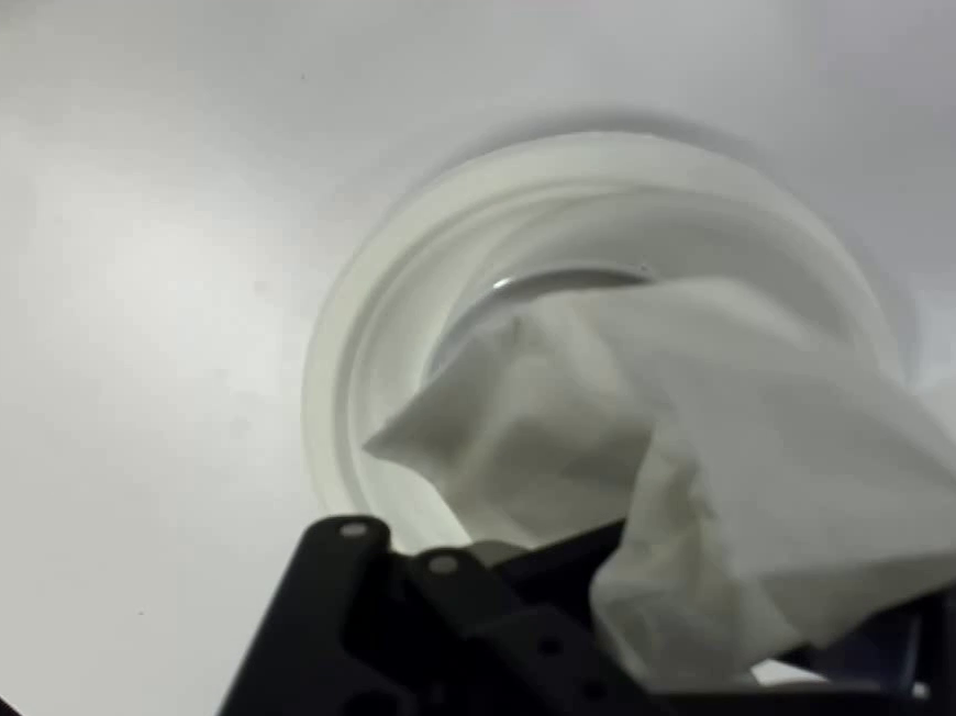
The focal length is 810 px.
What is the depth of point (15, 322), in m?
0.220
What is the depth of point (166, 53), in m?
0.192
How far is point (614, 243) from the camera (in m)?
0.200
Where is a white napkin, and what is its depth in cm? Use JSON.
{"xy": [655, 404], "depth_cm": 13.8}
